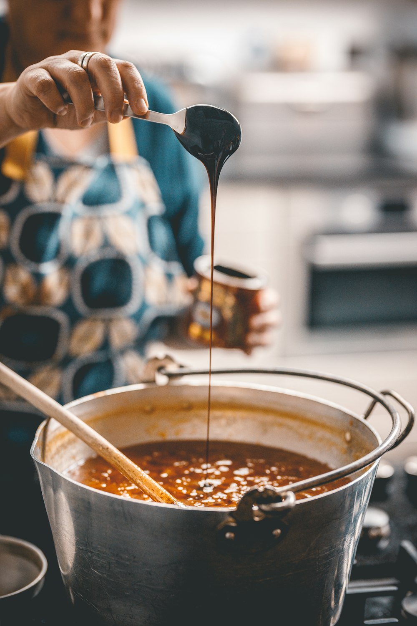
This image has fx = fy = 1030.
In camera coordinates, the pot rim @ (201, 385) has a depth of 104.5 centimeters.
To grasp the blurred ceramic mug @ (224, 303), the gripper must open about 7.3 centimeters.
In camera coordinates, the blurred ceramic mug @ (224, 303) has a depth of 115.9 centimeters.
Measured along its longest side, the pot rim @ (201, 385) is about 34.2 centimeters.
